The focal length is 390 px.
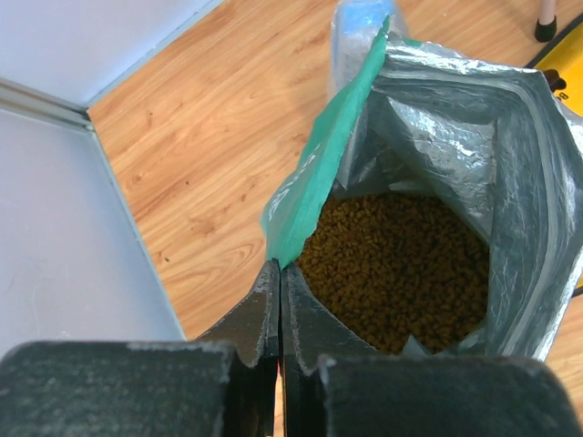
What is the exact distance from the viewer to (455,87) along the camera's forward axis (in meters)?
0.17

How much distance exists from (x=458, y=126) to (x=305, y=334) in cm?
14.4

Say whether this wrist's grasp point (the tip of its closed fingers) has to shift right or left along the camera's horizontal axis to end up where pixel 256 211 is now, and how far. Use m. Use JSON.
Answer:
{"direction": "left", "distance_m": 0.044}

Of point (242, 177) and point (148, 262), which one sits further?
point (148, 262)

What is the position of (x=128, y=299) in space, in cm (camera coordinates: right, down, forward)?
(-23.4, 11.6, 55.9)

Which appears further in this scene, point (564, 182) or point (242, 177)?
point (242, 177)

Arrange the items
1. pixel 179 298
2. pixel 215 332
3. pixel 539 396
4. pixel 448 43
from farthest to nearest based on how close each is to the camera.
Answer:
pixel 179 298 → pixel 448 43 → pixel 215 332 → pixel 539 396

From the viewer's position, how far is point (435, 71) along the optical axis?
16.0 cm

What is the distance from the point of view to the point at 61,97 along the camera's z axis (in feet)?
2.03

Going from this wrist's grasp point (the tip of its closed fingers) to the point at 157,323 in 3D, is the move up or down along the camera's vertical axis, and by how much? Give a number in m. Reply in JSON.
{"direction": "down", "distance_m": 0.139}

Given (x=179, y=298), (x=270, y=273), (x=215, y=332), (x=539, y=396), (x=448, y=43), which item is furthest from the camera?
(x=179, y=298)

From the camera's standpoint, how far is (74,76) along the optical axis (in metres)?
0.59

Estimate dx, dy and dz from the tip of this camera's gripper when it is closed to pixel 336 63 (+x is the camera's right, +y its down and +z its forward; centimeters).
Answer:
(4.1, -14.9, 18.1)

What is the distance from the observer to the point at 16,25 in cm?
47.9

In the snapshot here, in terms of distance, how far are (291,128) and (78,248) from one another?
0.33 m

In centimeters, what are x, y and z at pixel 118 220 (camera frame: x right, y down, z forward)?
(-27.8, 0.4, 62.7)

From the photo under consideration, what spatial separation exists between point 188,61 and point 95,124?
0.19 m

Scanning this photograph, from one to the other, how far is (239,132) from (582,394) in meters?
0.51

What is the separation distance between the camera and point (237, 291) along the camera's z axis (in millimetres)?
546

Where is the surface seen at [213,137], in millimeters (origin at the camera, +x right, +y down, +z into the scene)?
(-112, -117, 564)

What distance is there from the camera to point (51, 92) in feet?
1.96

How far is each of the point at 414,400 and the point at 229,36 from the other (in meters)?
0.60

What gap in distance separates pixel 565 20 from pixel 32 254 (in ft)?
2.19

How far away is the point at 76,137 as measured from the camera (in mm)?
643

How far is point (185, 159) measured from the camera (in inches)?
22.73

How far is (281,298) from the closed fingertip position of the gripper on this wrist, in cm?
4.3

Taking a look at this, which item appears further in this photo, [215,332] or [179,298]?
[179,298]
